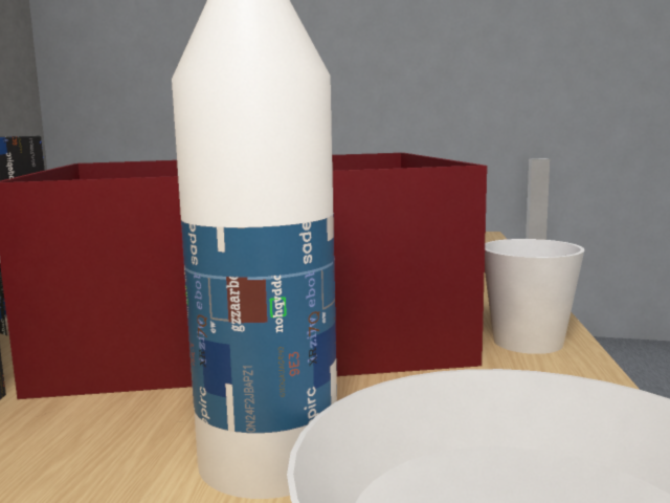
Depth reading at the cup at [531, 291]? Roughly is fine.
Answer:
Maybe 0.56 m.
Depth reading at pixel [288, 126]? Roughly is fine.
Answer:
Maybe 0.33 m.
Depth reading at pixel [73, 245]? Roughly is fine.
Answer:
Maybe 0.48 m.
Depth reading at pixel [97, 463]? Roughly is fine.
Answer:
Maybe 0.40 m.
